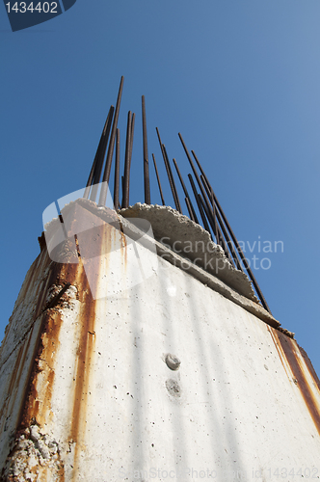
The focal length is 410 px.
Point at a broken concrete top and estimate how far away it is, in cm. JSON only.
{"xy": [191, 244], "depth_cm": 161.3}
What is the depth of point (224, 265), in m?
1.68
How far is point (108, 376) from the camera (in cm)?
105.5
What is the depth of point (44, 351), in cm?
99.3
